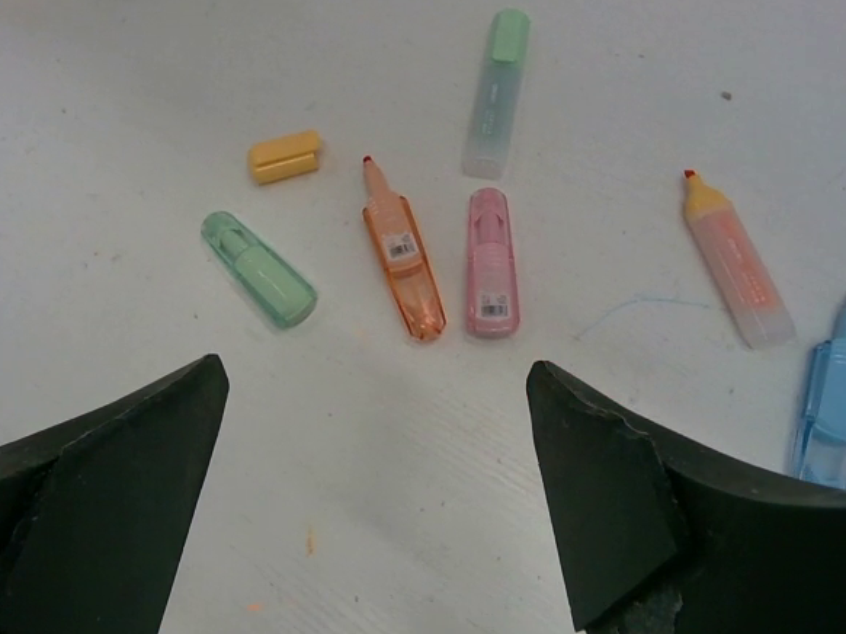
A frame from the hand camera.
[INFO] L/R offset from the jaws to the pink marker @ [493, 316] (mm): right by 53
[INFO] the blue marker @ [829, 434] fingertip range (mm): 231
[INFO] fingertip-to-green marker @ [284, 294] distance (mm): 164
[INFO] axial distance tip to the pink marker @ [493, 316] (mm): 98
